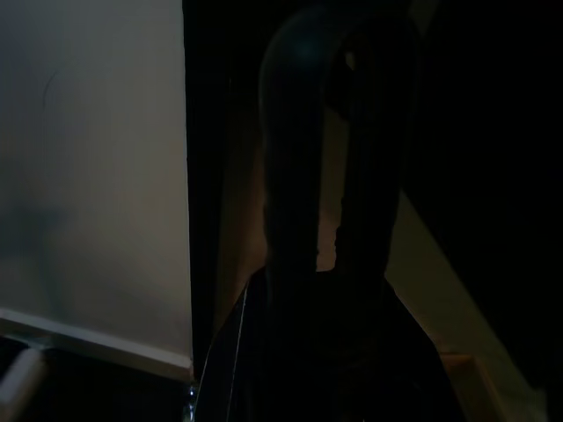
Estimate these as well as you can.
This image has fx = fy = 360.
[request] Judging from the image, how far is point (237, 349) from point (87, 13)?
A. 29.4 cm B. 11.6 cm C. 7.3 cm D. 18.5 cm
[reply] A. 29.4 cm
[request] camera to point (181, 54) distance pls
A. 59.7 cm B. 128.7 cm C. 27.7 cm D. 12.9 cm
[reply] C. 27.7 cm
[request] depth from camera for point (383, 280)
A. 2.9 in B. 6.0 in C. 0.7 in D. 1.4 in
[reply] A. 2.9 in
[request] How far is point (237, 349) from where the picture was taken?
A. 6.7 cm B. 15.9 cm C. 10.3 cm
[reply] A. 6.7 cm
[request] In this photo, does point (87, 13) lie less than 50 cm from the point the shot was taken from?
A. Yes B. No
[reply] A. Yes
